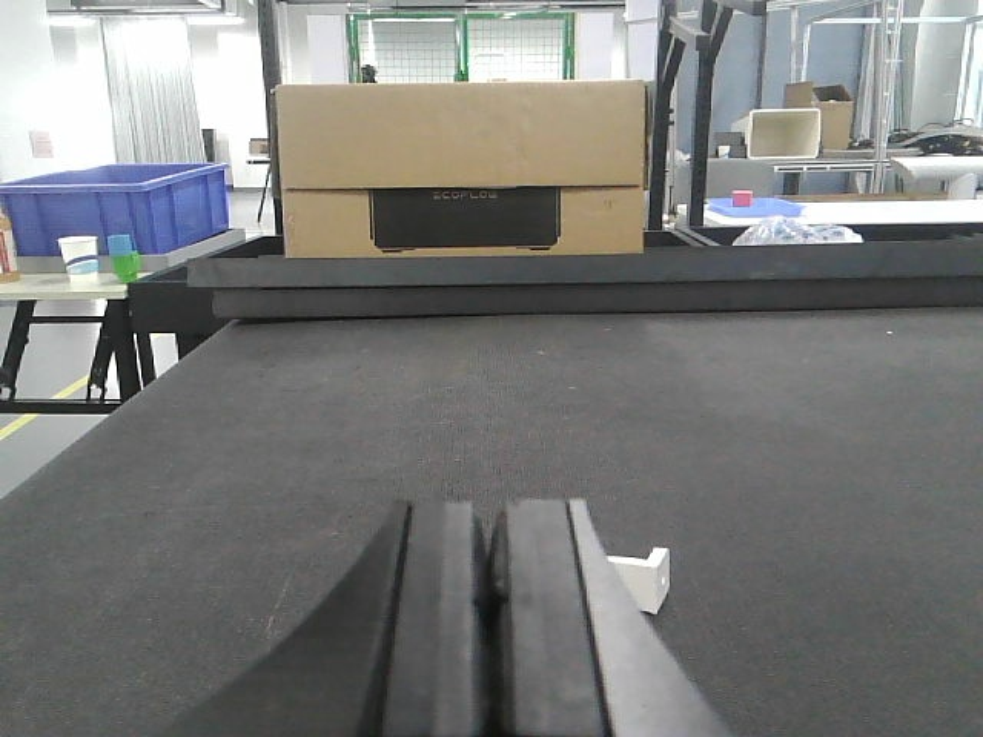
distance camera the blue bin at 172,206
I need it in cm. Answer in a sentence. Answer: Relative to the camera, the blue bin at 172,206 sits at a depth of 156 centimeters.
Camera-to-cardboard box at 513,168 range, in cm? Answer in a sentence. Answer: Seen from the camera, the cardboard box at 513,168 lies at a depth of 93 centimeters.
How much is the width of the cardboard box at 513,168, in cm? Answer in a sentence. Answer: The real width of the cardboard box at 513,168 is roughly 21 centimeters.
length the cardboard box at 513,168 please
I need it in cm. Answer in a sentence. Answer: The maximum extent of the cardboard box at 513,168 is roughly 45 centimeters.
